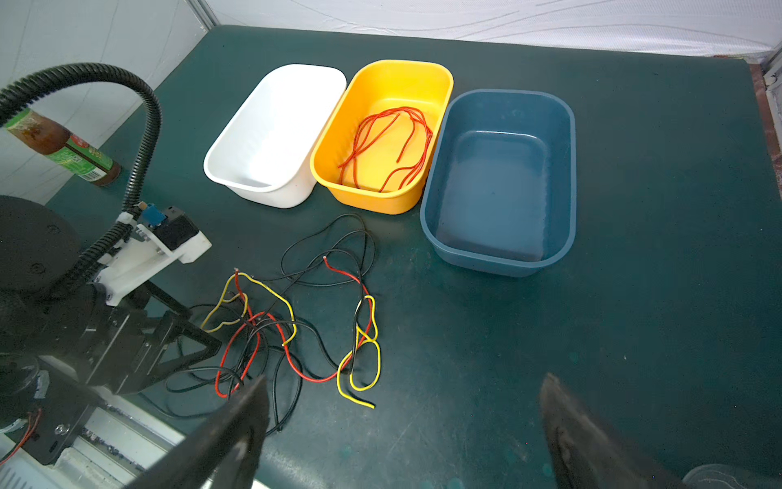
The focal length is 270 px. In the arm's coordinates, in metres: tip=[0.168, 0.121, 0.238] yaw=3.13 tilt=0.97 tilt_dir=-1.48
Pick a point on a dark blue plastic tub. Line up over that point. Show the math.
Dark blue plastic tub: pixel (498, 208)
Going straight down, the gripper lands at: (433, 392)
Error right in the image: about 0.102 m
Error up in the image: about 0.208 m
Image right, in the arm's axes = (cos(yaw), sin(yaw)) = (cos(3.13), sin(3.13)) = (-1.000, 0.012)
Image up, in the arm's axes = (-sin(yaw), cos(yaw)) = (-0.012, -1.000)
Move = error right * image right + error up * image up = 0.102 * (-1.000, 0.012) + 0.208 * (-0.012, -1.000) = (-0.104, -0.207) m
New position = tip + move = (0.168, 0.121) + (-0.104, -0.207) = (0.064, -0.086) m
Distance to move = sqrt((-0.104)^2 + (-0.207)^2) = 0.232 m
Lined up before moving (within 0.02 m)? 0.232 >= 0.02, so no
